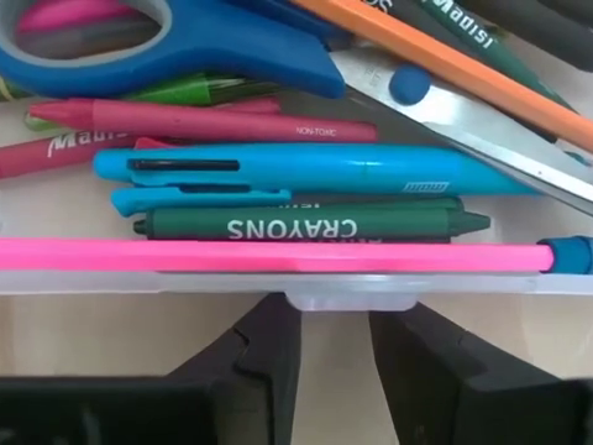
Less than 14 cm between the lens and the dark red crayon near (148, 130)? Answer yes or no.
Yes.
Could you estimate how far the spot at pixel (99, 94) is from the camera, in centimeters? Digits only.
10.1
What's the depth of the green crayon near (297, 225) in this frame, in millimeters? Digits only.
97
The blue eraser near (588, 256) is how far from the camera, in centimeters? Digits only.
9.7
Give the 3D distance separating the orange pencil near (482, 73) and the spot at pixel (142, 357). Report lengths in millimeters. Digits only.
117
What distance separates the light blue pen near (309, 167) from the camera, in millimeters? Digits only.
99
